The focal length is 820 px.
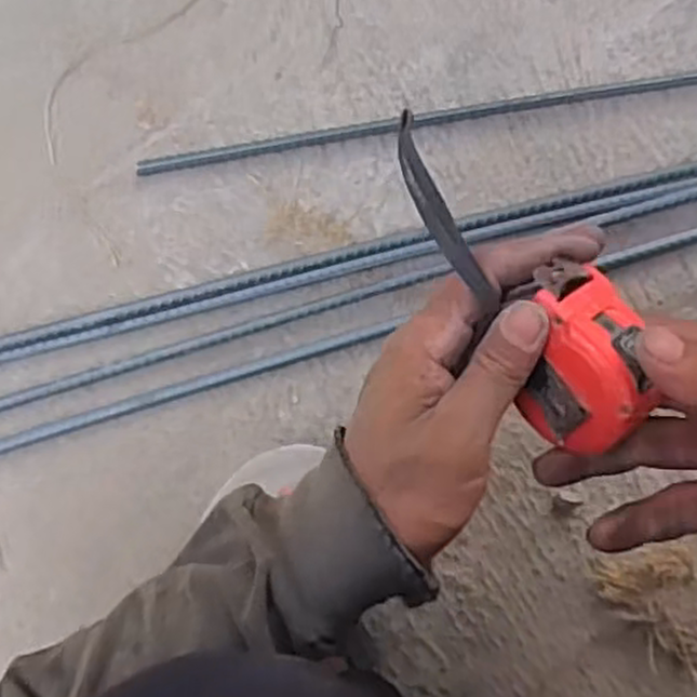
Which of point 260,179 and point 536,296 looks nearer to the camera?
point 536,296

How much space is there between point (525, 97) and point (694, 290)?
16.5 cm

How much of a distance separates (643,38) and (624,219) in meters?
0.123

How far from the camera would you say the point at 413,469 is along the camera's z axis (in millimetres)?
312

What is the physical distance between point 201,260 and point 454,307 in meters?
0.241

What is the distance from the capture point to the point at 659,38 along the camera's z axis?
51.5 cm

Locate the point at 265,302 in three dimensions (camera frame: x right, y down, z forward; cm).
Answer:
(-5.2, -3.0, 52.2)

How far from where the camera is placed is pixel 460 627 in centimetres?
52.6

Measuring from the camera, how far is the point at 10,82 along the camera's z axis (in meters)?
0.521

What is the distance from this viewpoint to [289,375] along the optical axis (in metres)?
0.528

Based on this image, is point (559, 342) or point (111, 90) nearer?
point (559, 342)

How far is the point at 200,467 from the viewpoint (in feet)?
1.745

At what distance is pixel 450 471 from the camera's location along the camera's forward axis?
12.19 inches

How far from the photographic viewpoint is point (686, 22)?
20.28 inches

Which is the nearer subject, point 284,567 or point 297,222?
point 284,567

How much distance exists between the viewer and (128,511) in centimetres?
53.2

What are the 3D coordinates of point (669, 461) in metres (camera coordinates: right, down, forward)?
(0.135, 0.047, 0.347)

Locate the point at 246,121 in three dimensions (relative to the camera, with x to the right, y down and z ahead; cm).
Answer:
(-6.6, -14.8, 52.5)

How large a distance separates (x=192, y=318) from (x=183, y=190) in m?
0.082

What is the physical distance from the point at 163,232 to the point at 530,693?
0.366 m

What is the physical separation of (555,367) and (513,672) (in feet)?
0.917
